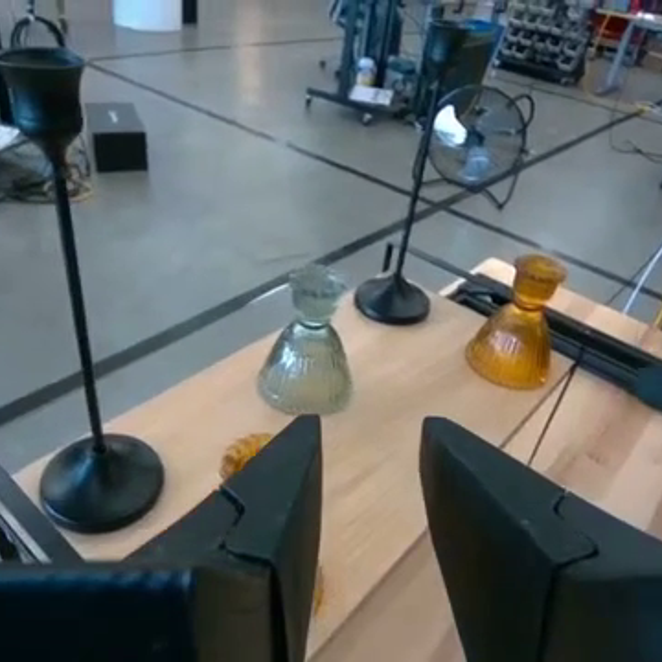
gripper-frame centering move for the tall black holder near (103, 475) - Left 13.0 cm, down 12.8 cm.
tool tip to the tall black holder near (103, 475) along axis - 18.5 cm.
